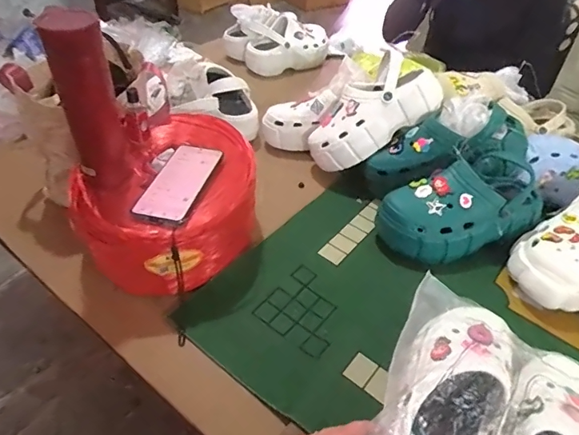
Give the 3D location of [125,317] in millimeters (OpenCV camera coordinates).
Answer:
(-227, 139, 625)

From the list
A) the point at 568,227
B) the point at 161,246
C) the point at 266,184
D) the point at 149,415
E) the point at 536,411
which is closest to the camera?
the point at 536,411

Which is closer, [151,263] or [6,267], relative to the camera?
[151,263]

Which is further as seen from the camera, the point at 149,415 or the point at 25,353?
the point at 25,353

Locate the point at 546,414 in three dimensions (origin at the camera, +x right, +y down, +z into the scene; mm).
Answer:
(248, 190, 437)

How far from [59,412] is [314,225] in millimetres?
936

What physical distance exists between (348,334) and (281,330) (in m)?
0.090

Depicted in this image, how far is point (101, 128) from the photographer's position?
2.167 ft

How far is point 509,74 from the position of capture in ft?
3.074

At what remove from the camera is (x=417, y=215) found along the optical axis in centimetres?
69.2

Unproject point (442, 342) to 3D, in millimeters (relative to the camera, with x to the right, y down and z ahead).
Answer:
(170, 139, 503)

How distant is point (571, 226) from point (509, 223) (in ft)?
0.275

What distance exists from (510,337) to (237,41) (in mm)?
973

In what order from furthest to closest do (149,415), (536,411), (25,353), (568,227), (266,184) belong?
(25,353), (149,415), (266,184), (568,227), (536,411)

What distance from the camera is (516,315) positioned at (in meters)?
0.655

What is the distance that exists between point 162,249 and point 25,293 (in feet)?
3.835

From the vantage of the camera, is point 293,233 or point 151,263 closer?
point 151,263

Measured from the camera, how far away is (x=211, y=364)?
1.912 feet

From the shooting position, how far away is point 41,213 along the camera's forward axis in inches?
30.56

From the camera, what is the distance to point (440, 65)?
108.2 centimetres

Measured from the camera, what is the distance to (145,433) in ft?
3.735

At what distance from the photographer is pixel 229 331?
617 mm

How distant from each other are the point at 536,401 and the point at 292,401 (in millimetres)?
266
